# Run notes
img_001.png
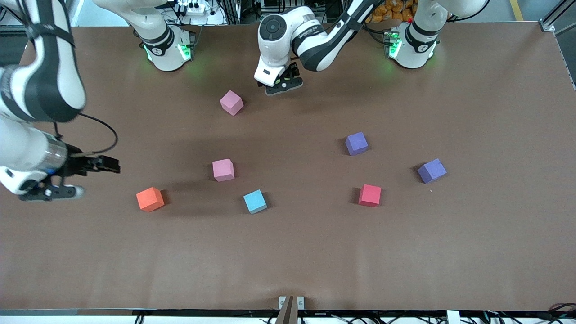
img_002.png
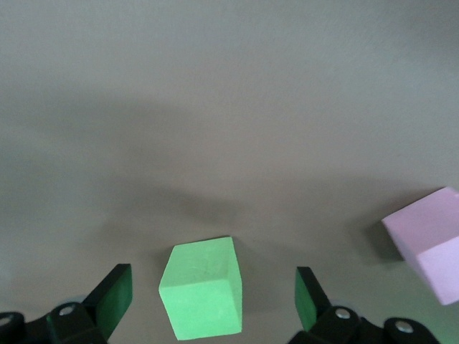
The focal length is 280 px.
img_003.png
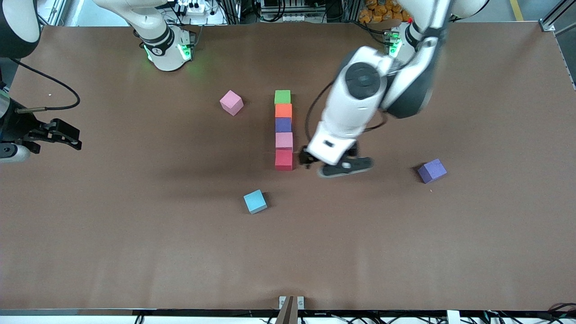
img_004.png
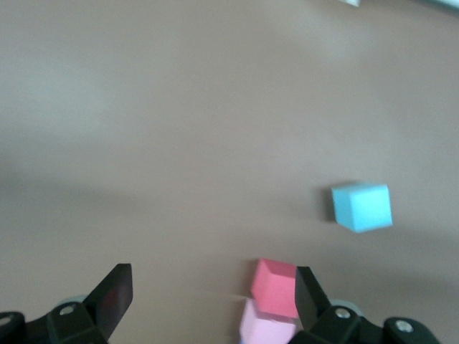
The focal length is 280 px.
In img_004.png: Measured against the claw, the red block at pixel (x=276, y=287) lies right.
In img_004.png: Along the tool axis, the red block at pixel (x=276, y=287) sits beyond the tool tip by twenty-two centimetres.
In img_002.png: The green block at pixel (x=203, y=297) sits six centimetres from the gripper's fingertips.
